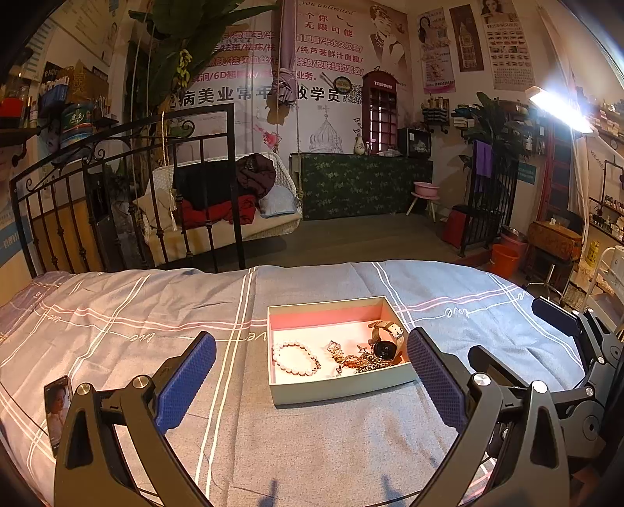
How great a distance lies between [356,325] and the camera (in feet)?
1.301

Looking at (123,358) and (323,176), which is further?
(323,176)

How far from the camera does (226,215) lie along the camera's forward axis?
146.2cm

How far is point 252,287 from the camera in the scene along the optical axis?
50.5 centimetres

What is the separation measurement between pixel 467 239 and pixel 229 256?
1969mm

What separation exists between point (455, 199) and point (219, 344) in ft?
10.360

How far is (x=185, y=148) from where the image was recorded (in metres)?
2.104

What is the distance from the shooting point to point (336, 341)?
36.4 centimetres

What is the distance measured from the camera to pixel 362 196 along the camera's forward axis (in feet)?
8.712

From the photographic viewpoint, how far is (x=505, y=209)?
1.894 m

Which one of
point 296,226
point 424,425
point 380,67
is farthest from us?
point 380,67

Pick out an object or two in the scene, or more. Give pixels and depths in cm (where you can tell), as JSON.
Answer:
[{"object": "pearl bracelet", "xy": [295, 357]}, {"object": "watch", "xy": [383, 343], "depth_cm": 32.9}, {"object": "bed", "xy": [312, 449], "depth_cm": 20.2}, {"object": "box", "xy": [343, 385], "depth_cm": 25.6}]

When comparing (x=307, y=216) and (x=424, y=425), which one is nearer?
(x=424, y=425)

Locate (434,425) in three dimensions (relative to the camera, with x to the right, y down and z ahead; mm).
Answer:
(150, 198, 213)

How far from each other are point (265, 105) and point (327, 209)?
55.54 inches

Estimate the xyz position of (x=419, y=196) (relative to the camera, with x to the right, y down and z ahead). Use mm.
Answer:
(1300, -797, 2607)

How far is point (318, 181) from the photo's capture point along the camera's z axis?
2.435 metres

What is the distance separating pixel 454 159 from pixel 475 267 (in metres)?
1.629
